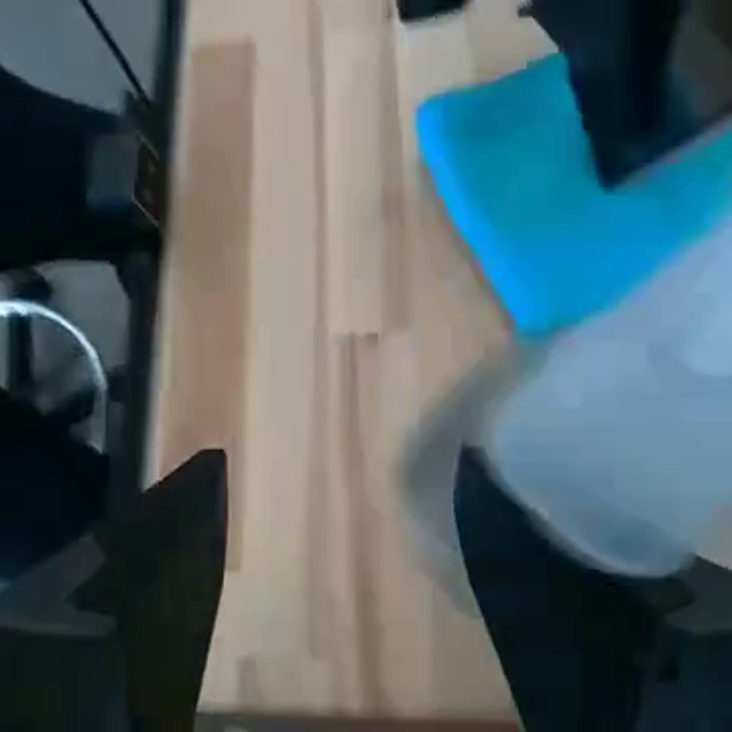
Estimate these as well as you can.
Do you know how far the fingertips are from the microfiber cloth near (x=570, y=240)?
That's about 26.7 centimetres.
